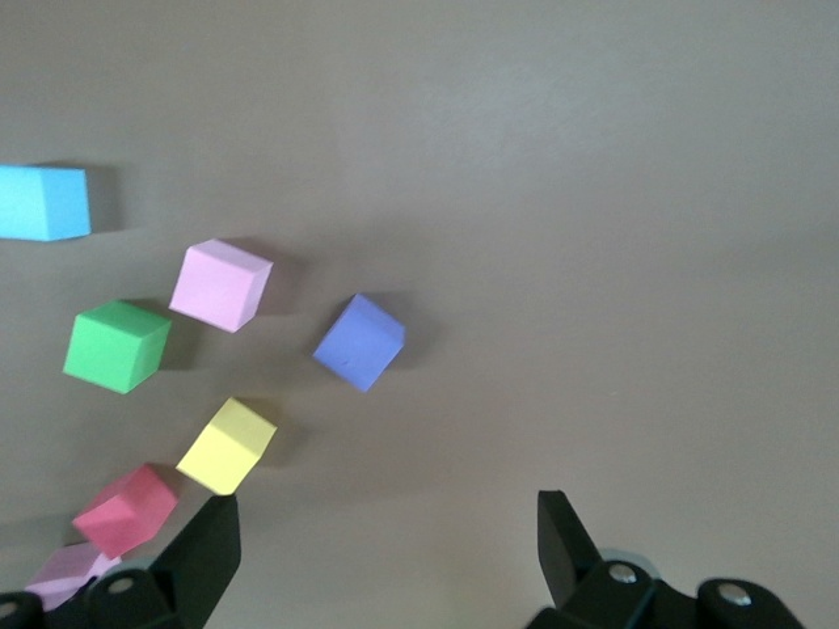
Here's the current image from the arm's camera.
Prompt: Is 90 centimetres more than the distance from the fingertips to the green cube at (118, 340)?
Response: yes

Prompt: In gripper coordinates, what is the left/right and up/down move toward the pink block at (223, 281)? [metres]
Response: left by 0.162 metres; up by 0.058 metres

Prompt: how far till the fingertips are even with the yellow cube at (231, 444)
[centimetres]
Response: around 31.6 centimetres

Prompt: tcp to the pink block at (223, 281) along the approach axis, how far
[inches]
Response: around 11.5 inches

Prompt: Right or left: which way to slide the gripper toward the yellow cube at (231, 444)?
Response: left

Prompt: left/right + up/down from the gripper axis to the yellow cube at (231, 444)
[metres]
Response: left by 0.171 metres; down by 0.101 metres

